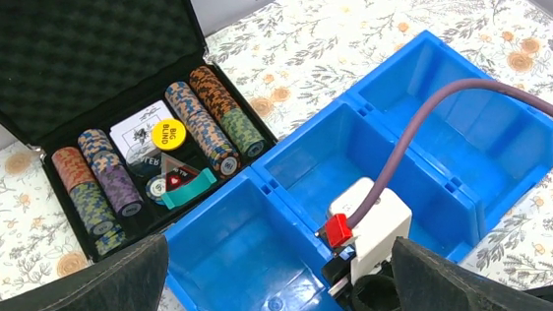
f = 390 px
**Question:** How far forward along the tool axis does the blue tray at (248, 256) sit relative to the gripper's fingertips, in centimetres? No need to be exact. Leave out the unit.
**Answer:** 19

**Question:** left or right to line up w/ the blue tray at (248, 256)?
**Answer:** left

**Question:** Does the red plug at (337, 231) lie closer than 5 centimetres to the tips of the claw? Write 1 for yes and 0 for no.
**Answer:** 0

